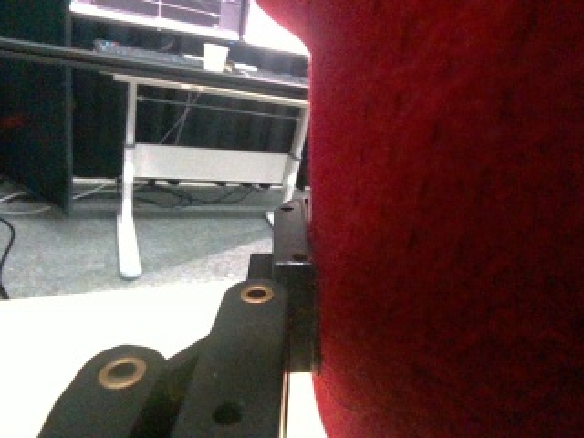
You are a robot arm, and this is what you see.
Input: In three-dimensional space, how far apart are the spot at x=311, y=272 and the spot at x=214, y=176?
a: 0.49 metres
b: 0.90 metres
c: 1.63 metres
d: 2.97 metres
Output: c
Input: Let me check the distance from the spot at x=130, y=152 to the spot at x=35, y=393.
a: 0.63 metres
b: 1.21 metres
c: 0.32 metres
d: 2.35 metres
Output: b
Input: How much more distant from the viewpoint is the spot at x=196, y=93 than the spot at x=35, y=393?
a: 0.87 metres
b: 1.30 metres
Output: b
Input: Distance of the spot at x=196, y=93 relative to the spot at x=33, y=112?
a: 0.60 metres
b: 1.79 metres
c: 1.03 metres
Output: a
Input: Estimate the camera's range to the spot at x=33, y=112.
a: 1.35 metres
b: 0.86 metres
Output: a
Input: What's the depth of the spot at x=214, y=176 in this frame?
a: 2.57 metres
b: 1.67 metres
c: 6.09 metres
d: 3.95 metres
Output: b
